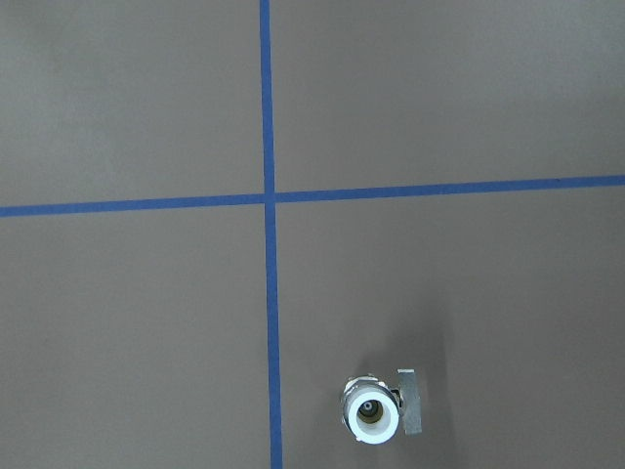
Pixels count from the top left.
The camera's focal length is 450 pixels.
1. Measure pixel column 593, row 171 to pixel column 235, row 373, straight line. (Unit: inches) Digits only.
15.1
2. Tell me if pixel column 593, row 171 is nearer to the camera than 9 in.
No
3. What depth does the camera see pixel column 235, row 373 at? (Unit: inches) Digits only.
16.2
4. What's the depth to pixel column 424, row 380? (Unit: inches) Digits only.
16.0
